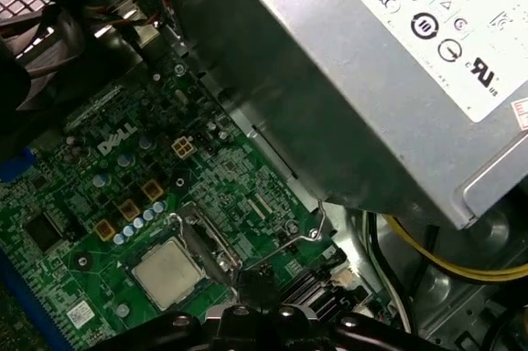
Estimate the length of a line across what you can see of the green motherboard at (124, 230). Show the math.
Real size ≈ 15.8 cm
Edges: (41, 302), (240, 131)
Apparent size = √((240 − 41)² + (302 − 131)²) = 262 px
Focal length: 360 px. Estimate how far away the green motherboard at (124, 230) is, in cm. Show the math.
Distance = focal length × real size / apparent size = 360 × 15.8 / 262 = 21.7 cm
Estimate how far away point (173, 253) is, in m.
0.21
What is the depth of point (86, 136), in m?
0.23
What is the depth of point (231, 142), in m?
0.23
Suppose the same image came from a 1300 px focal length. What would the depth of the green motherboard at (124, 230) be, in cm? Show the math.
Distance = focal length × real size / apparent size = 1300 × 15.8 / 262 = 78.4 cm
